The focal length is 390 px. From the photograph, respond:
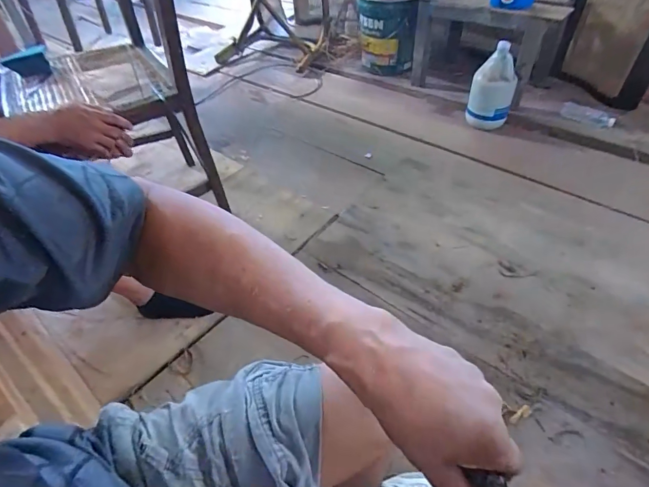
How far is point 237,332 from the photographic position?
97.5cm

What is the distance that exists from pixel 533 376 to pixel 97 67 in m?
1.391

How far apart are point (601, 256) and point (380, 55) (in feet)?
4.382

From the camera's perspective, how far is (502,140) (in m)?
1.437

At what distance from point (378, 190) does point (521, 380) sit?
2.318 feet

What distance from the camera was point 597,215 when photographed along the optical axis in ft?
3.677

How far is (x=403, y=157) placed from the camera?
1435 millimetres

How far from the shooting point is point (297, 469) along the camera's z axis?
36.0 cm

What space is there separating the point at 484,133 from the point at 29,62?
58.38 inches

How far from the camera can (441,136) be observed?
1503mm

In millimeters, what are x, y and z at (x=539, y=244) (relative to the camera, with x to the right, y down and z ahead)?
(600, 1, 1077)

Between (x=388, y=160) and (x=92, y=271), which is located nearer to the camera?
(x=92, y=271)

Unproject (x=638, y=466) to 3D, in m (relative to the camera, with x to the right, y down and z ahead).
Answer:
(0.557, 0.394, 0.690)

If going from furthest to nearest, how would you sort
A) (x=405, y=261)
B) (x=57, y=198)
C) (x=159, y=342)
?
(x=405, y=261)
(x=159, y=342)
(x=57, y=198)

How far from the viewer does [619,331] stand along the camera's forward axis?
36.04 inches

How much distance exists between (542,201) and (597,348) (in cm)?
47.7

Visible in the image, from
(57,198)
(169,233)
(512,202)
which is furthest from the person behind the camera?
(512,202)

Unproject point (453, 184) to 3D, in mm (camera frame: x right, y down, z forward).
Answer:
(426, -196, 1273)

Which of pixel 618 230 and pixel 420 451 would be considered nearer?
pixel 420 451

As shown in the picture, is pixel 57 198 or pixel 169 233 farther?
pixel 169 233

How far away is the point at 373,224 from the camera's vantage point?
1196 millimetres

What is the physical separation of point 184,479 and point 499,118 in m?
1.548

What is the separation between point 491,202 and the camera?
1206mm
